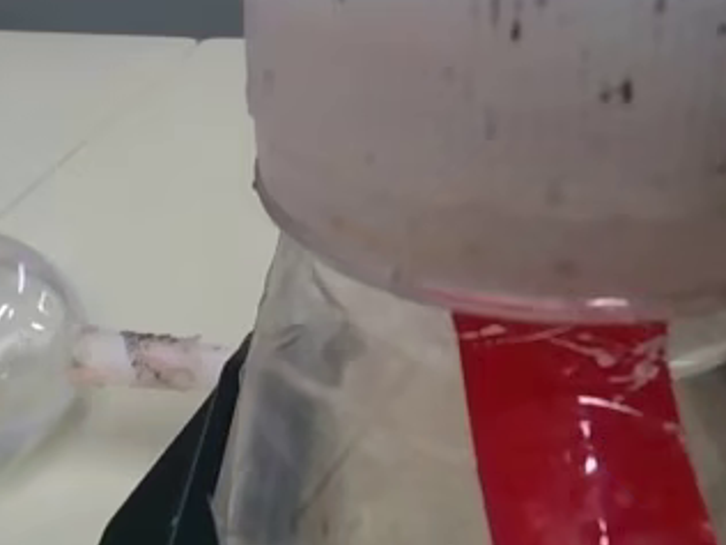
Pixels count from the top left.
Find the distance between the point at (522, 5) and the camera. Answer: 5.3 cm.
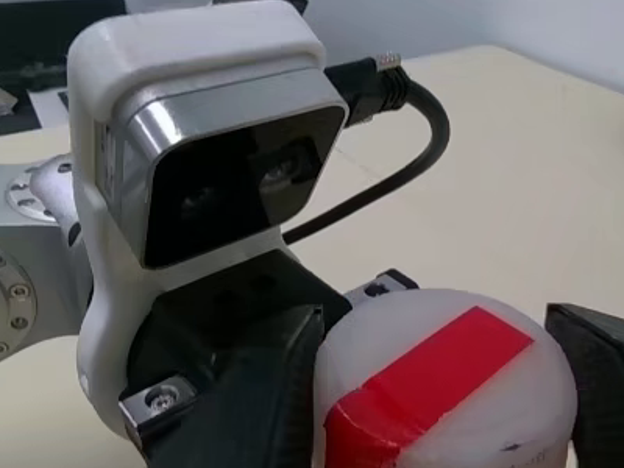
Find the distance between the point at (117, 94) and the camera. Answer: 11.0 cm.
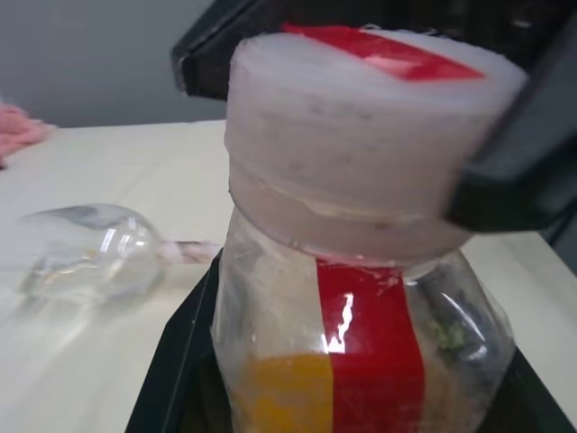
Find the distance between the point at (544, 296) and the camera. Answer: 24.4 cm.
